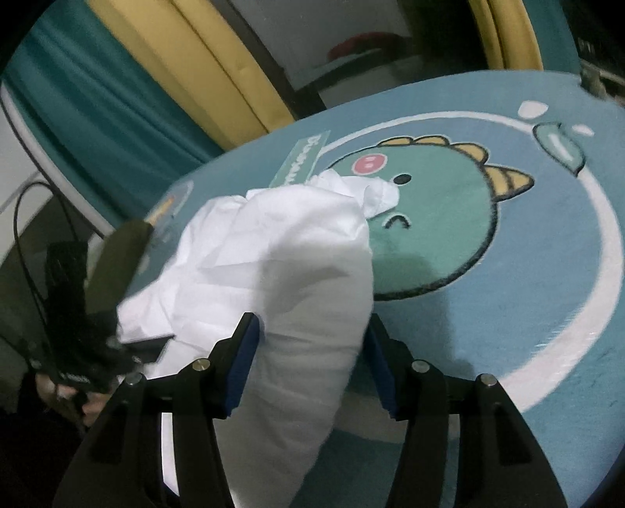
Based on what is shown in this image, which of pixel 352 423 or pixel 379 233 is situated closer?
pixel 352 423

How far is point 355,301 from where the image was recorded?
4.25 inches

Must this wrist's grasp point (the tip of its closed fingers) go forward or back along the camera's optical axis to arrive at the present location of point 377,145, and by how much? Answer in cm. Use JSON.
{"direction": "forward", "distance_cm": 8.5}

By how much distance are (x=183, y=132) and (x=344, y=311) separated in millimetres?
716

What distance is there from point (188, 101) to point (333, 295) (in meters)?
0.713

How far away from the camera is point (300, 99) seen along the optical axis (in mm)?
679

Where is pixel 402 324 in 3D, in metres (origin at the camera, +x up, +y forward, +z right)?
(-0.032, 0.108, 0.044)

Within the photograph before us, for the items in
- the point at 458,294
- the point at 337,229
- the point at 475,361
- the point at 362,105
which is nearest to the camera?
the point at 475,361

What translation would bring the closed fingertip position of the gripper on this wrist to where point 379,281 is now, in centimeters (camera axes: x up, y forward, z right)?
(2.4, 0.0, 3.7)

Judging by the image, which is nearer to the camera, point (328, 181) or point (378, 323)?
point (378, 323)

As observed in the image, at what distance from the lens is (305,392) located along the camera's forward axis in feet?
0.324

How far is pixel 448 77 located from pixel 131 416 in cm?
44.7

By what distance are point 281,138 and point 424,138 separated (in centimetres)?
25.6

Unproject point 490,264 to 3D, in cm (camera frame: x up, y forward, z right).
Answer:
(-0.3, 9.7, 9.1)

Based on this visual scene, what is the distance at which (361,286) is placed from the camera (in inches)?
4.41

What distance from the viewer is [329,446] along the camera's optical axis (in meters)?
0.088

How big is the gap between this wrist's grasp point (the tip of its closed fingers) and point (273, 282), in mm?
32

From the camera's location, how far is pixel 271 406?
0.099 m

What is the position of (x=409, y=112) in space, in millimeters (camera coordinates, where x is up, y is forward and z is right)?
(169, 223, 114)

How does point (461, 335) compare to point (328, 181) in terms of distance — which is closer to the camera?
point (461, 335)

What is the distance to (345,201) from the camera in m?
0.138

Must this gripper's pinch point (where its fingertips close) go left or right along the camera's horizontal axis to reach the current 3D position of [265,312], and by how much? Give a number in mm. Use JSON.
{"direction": "left", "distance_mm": 25}

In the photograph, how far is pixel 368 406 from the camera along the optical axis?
0.305 ft

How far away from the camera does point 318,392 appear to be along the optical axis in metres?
0.098

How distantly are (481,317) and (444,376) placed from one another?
0.038 meters

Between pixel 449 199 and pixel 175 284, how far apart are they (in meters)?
0.224

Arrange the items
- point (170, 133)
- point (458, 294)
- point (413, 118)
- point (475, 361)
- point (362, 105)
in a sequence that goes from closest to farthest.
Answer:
point (475, 361), point (458, 294), point (413, 118), point (362, 105), point (170, 133)
